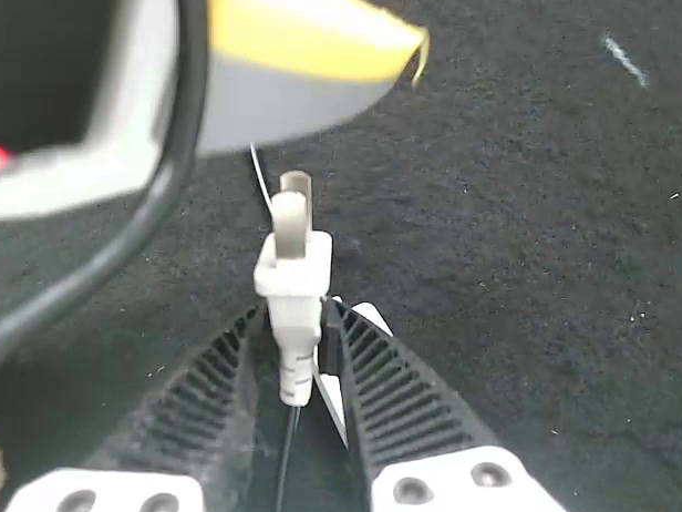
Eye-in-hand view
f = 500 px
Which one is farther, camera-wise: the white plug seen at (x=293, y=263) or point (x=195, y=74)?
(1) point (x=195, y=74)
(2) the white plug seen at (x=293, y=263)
2
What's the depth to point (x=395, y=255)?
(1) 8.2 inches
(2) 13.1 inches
1
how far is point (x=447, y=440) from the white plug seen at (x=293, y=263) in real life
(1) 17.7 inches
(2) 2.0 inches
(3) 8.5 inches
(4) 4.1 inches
2
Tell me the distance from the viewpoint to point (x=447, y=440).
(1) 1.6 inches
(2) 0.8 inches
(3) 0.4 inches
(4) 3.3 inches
4
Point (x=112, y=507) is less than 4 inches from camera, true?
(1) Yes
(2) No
1
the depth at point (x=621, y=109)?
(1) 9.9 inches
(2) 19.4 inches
1
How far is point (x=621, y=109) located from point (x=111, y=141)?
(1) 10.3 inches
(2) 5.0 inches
1
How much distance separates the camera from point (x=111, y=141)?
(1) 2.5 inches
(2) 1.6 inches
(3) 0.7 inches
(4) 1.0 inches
1
